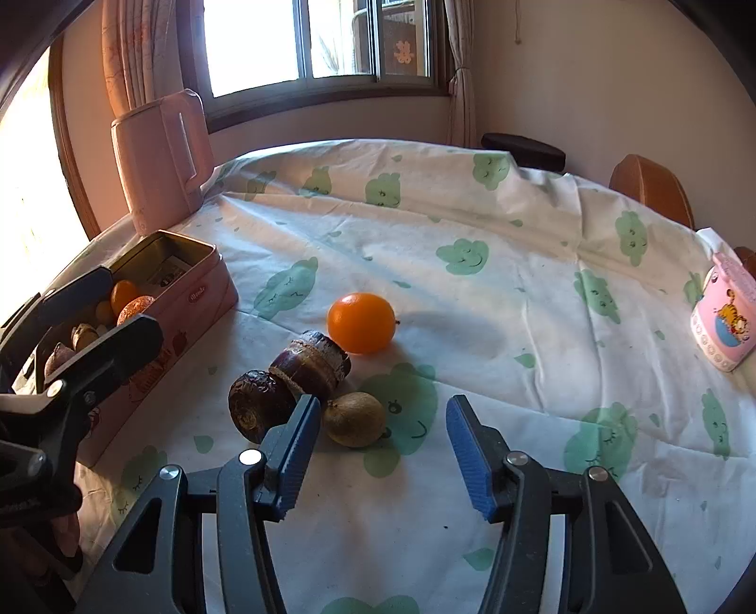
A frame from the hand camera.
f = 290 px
(1) For the round orange seen at (360, 320) and the pink kettle seen at (169, 173), whose distance to the camera is larger? Tell me briefly.
Solution: the pink kettle
(2) how wide would u say the round orange seen at (360, 320) is
Measure in meters. Answer in a sentence.
Solution: It's about 0.038 m across.
(3) Not the pixel distance, the real one: how far is the pink kettle seen at (169, 173) from the round orange seen at (360, 320), in meters? Tell me briefly.
Solution: Close to 0.411 m.
